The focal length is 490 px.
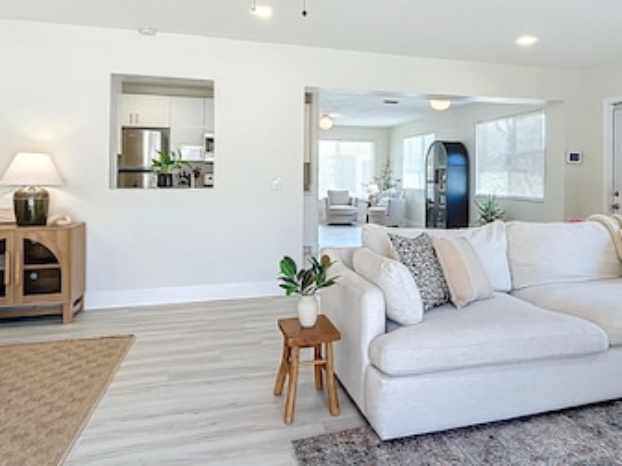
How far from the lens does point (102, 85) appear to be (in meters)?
4.53

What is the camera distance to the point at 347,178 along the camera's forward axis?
42.8ft

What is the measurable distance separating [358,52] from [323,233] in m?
5.77

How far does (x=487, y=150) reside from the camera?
24.8 ft

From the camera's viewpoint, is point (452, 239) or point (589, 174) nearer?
point (452, 239)

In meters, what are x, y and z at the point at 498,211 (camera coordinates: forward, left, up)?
(6.58, -2.65, 0.31)

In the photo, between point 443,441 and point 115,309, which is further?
point 115,309

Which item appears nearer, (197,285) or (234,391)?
(234,391)

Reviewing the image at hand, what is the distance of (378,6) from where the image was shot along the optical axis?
350 cm

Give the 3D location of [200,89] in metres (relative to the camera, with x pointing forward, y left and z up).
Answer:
(5.67, 1.20, 1.65)

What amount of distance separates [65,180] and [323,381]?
10.1 feet

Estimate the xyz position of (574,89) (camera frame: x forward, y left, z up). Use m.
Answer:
(5.39, -3.20, 1.73)

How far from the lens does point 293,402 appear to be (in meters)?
2.52

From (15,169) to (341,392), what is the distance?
3213mm

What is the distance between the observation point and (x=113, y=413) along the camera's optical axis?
2.73 m

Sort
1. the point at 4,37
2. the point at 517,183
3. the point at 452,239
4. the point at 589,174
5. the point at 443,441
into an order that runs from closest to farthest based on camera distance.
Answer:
the point at 443,441, the point at 452,239, the point at 4,37, the point at 589,174, the point at 517,183

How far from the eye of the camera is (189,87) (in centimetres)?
562

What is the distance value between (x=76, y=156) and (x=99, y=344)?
1.76 metres

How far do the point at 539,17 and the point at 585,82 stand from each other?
226cm

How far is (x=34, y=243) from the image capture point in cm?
432

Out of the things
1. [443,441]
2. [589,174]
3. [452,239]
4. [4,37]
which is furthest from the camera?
[589,174]

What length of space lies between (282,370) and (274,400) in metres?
0.17

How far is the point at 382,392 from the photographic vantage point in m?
2.23
